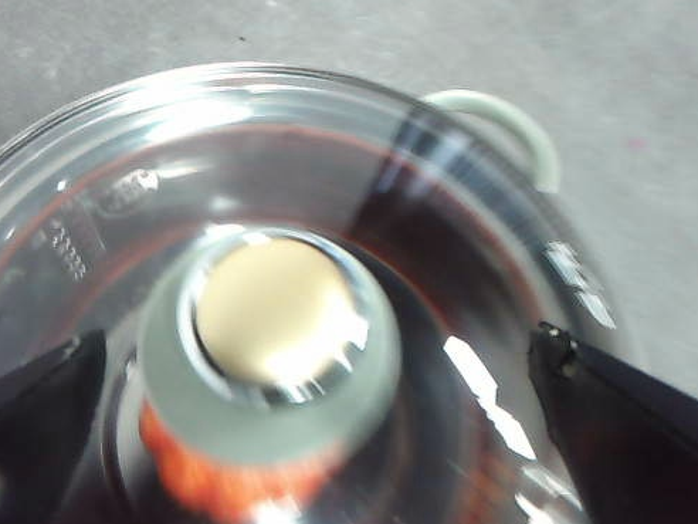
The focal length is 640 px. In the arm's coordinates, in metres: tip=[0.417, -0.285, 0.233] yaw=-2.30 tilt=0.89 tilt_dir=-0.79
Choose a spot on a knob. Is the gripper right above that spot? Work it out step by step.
Knob: pixel (275, 317)
Going straight down, the gripper lands at: (312, 386)
Gap right in the picture ~ -0.009 m
Gap up in the picture ~ 0.016 m
Picture right, in the arm's axes = (cos(yaw), sin(yaw)) = (cos(-2.30), sin(-2.30)) = (-0.666, -0.746)
Picture up, in the arm's axes = (-sin(yaw), cos(yaw)) = (0.746, -0.666)
Move = gap right * picture right + gap up * picture up = -0.009 * (-0.666, -0.746) + 0.016 * (0.746, -0.666) = (0.018, -0.004) m
New position = tip + move = (0.417, -0.285) + (0.018, -0.004) = (0.435, -0.289) m
Distance to move = sqrt(0.018**2 + (-0.004)**2) = 0.018 m
Lined up (within 0.02 m)? 0.018 < 0.02, so yes
